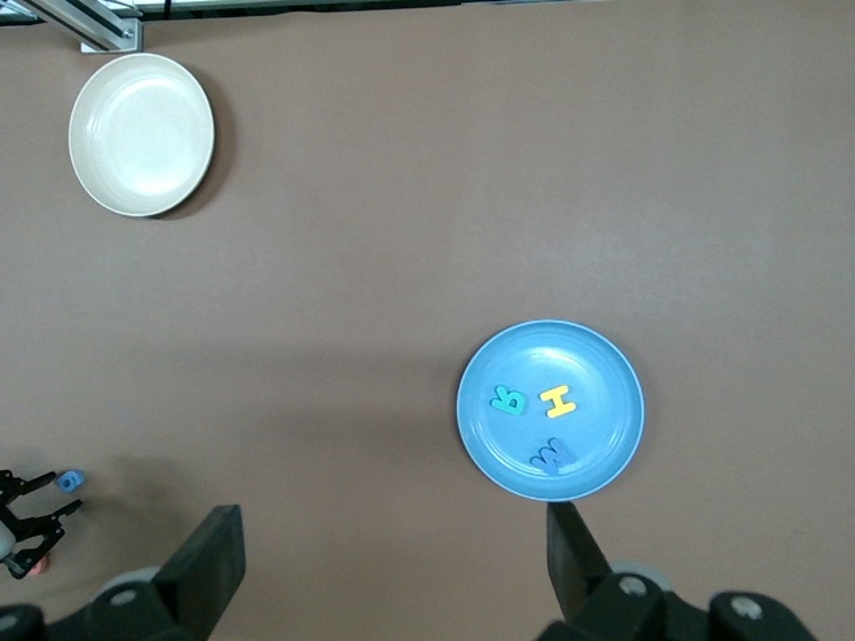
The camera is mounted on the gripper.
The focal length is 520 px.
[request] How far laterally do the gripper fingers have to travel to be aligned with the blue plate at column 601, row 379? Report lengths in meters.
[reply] Just about 0.200 meters to the right.
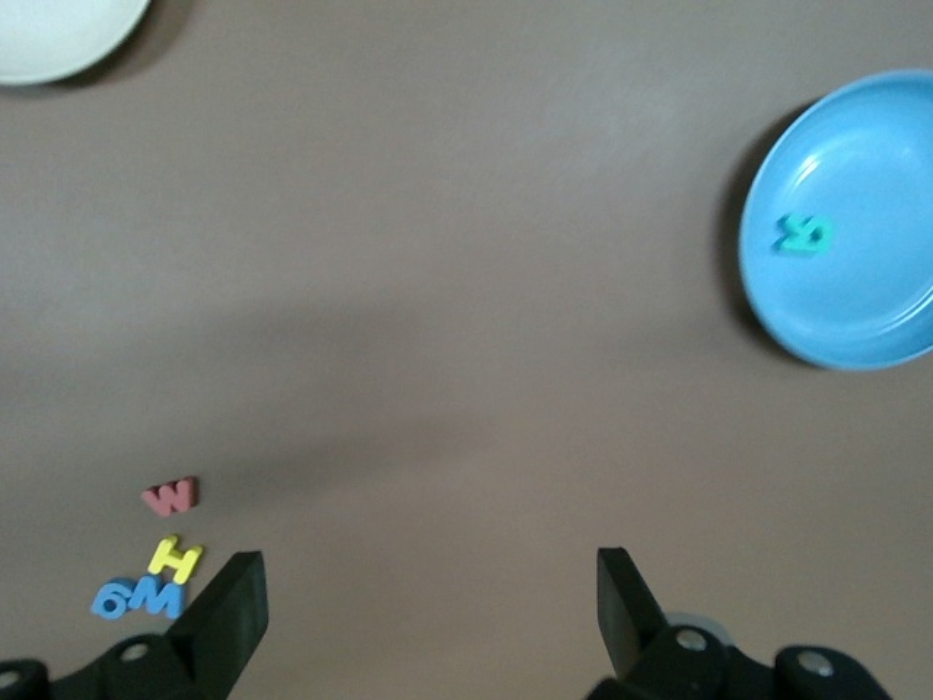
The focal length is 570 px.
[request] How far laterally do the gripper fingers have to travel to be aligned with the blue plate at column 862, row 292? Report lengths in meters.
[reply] Just about 0.301 meters to the right.
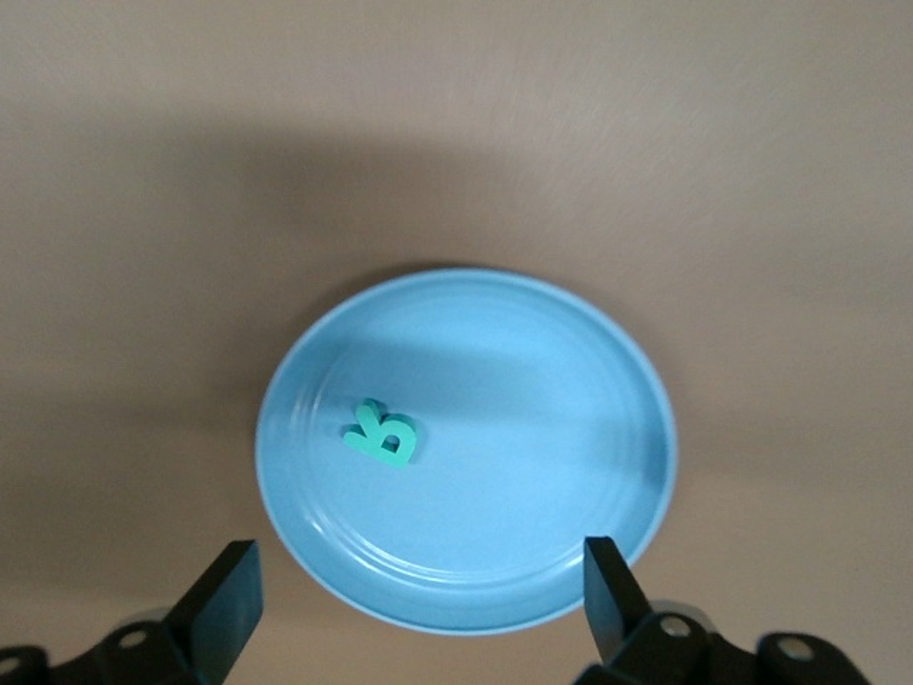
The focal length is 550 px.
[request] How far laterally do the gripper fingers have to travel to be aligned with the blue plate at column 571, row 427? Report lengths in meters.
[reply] Just about 0.067 meters to the right.
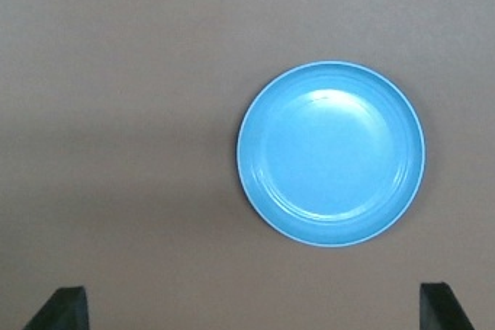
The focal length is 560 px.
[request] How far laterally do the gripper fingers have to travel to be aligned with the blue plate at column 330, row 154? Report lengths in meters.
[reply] Just about 0.055 meters to the right.
